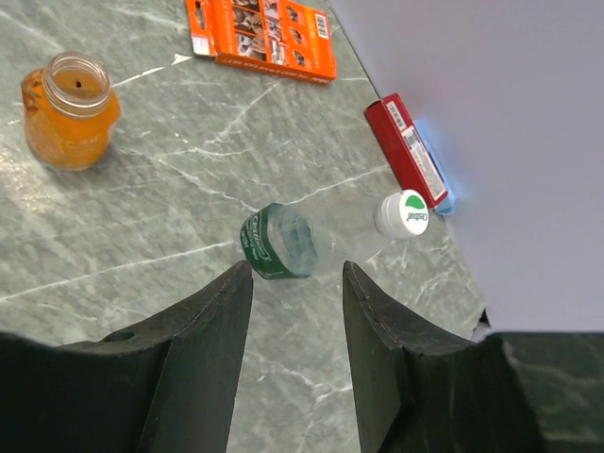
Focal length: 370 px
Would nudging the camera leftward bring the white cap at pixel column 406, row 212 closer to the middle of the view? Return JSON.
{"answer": "no"}
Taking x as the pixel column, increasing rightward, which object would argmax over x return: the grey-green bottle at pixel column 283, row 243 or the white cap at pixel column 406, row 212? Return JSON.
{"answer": "the white cap"}
